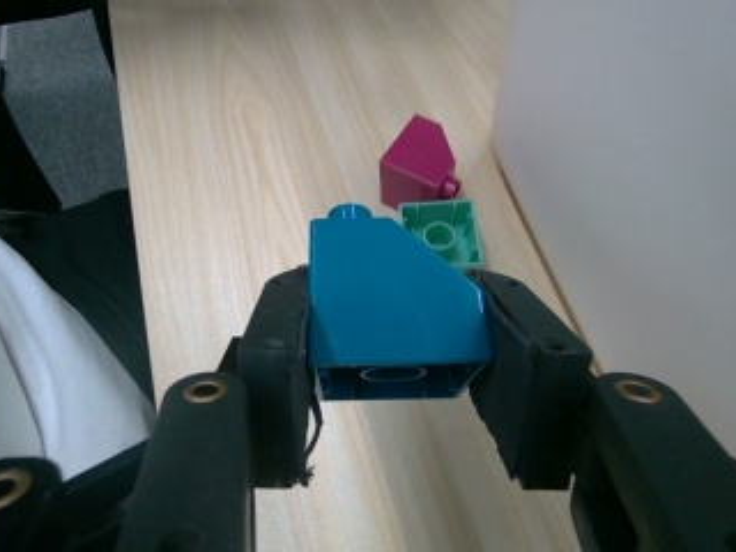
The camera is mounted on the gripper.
In camera coordinates, the point at <539, 72> has a depth of 176 millimetres.
The direct distance between the point at <300, 51> and the point at <111, 187> works out to 906 millimetres.
The camera is separated from the point at <58, 111> by 1142 millimetres.
The estimated distance from the point at <488, 502> to the point at <539, 72> is 155 millimetres.
As far as I can tell, the point at <300, 51> is 293 millimetres from the camera.
